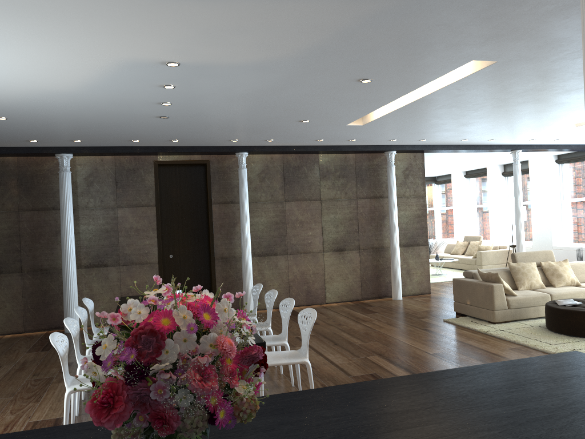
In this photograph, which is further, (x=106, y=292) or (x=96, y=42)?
(x=106, y=292)

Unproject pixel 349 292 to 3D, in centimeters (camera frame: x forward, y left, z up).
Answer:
(991, -112, -142)

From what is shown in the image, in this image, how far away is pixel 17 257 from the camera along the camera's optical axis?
27.2 feet

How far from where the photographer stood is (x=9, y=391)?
5.28 metres

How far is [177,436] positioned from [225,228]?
790 centimetres

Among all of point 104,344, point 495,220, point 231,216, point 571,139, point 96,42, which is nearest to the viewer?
point 104,344

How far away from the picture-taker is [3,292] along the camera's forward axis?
27.0 feet

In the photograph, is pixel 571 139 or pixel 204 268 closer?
pixel 204 268

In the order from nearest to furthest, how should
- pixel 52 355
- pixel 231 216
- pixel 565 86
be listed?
pixel 565 86 < pixel 52 355 < pixel 231 216

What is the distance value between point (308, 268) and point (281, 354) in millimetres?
5136

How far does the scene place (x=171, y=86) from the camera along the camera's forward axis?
4907 millimetres

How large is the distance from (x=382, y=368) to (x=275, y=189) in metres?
4.78

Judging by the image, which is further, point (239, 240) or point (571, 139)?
point (571, 139)

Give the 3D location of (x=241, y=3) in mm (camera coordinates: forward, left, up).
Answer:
(3148, 318, 1340)

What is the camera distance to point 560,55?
14.8ft

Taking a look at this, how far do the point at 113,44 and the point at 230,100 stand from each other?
199cm

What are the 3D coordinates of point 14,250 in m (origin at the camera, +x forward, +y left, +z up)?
(8.28, 4.54, -0.50)

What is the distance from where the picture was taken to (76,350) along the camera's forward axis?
462 centimetres

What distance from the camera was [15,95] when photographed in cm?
498

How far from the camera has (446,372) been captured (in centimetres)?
223

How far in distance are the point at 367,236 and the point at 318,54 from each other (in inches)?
245

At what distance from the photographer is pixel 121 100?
5370 mm

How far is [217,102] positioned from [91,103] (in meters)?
1.34
